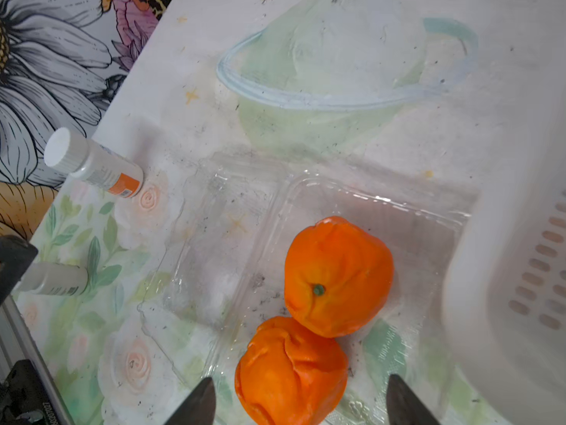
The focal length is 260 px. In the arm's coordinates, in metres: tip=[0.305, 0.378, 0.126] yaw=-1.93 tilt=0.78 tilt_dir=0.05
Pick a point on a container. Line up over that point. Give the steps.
Container: pixel (253, 201)
Spot straight below the gripper: (345, 352)
Offset right in the image ≈ -0.094 m
Offset up in the image ≈ 0.121 m
Image right, in the arm's axes = (cos(yaw), sin(yaw)) = (cos(-1.93), sin(-1.93)) = (-0.352, -0.936)
Image up, in the arm's axes = (-sin(yaw), cos(yaw)) = (0.936, -0.352)
Move = offset right · image right + offset up · image up = -0.094 · (-0.352, -0.936) + 0.121 · (0.936, -0.352) = (0.146, 0.045) m
New position = tip + move = (0.305, 0.378) + (0.146, 0.045) = (0.451, 0.423) m
Distance to move = √(0.146² + 0.045²) = 0.153 m
Already lined up (within 0.02 m)? 0.153 ≥ 0.02, so no
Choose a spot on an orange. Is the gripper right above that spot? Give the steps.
Orange: pixel (337, 260)
Spot straight below the gripper: (345, 352)
Offset right in the image ≈ 0.003 m
Offset up in the image ≈ 0.051 m
Image right, in the arm's axes = (cos(yaw), sin(yaw)) = (cos(-1.93), sin(-1.93)) = (-0.352, -0.936)
Image up, in the arm's axes = (-sin(yaw), cos(yaw)) = (0.936, -0.352)
Move = offset right · image right + offset up · image up = 0.003 · (-0.352, -0.936) + 0.051 · (0.936, -0.352) = (0.047, -0.021) m
New position = tip + move = (0.305, 0.378) + (0.047, -0.021) = (0.352, 0.357) m
Distance to move = √(0.047² + (-0.021)²) = 0.051 m
Lined up (within 0.02 m)? 0.051 ≥ 0.02, so no
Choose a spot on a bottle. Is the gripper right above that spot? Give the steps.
Bottle: pixel (76, 156)
Spot straight below the gripper: (345, 352)
Offset right in the image ≈ -0.252 m
Offset up in the image ≈ 0.159 m
Image right, in the arm's axes = (cos(yaw), sin(yaw)) = (cos(-1.93), sin(-1.93)) = (-0.352, -0.936)
Image up, in the arm's axes = (-sin(yaw), cos(yaw)) = (0.936, -0.352)
Move = offset right · image right + offset up · image up = -0.252 · (-0.352, -0.936) + 0.159 · (0.936, -0.352) = (0.238, 0.180) m
New position = tip + move = (0.305, 0.378) + (0.238, 0.180) = (0.543, 0.558) m
Distance to move = √(0.238² + 0.180²) = 0.298 m
Lined up (within 0.02 m)? 0.298 ≥ 0.02, so no
